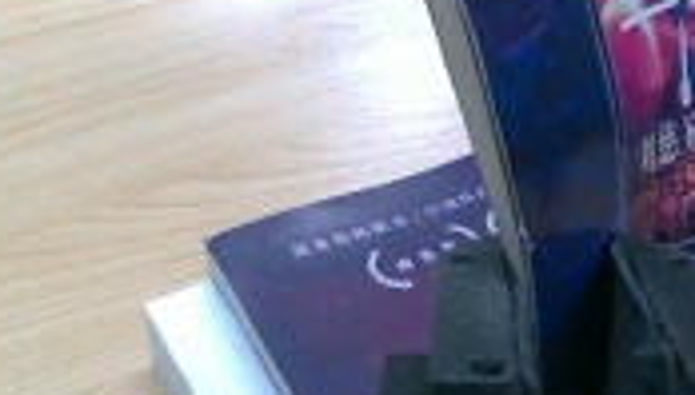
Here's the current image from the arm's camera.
The 3D distance between pixel (113, 293) and pixel (329, 357) comes to 0.08 m.
The range from the camera to pixel (593, 233) is 0.09 m.
A straight line from pixel (593, 233) to pixel (81, 357) would be 0.16 m long.
